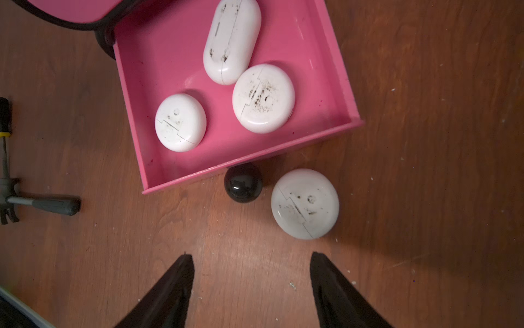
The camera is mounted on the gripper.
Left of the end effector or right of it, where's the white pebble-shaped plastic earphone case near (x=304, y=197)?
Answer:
Right
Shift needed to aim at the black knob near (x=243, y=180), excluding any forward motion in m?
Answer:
Left: 0.010 metres, up: 0.015 metres
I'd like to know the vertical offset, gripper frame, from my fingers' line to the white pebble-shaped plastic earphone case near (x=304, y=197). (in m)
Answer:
Up: 0.007 metres
